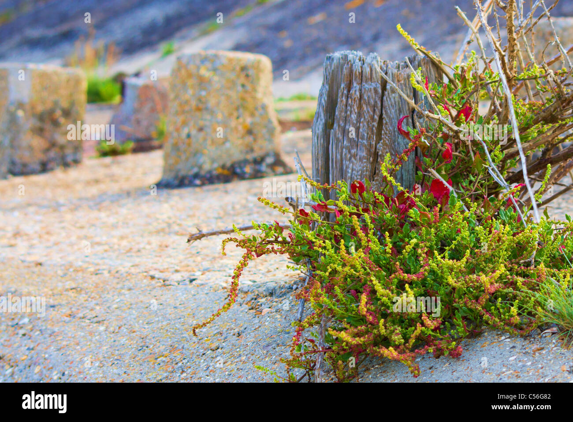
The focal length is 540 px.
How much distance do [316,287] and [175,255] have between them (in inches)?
74.6

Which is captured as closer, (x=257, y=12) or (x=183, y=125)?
(x=183, y=125)

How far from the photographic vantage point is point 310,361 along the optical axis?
6.54 ft

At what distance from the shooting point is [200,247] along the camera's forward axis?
3.76m

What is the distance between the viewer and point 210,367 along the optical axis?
7.54ft

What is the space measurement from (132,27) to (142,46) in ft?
8.13

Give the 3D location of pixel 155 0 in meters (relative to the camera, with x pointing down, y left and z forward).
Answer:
(-8.80, 5.50, 22.70)

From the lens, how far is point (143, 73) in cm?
1399

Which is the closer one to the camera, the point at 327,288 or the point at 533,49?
the point at 327,288

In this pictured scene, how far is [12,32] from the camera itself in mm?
23859

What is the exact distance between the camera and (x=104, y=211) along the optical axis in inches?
196

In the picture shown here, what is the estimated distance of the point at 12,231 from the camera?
4570mm

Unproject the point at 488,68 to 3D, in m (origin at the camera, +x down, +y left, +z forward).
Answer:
(-0.63, -0.89, 2.39)

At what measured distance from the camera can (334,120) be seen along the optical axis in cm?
256

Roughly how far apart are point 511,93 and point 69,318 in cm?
249

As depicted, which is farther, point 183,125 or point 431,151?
point 183,125

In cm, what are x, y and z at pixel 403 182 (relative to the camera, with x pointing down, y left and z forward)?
(-13, -53, 247)

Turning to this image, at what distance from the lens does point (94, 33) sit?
21.2 metres

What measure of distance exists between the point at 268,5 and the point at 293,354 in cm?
1860

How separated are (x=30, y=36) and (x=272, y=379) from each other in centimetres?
2461

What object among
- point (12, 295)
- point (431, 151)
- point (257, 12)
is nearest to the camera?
point (431, 151)

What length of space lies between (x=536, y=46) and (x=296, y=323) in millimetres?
4244

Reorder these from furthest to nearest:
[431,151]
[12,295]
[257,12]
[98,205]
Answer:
[257,12] → [98,205] → [12,295] → [431,151]
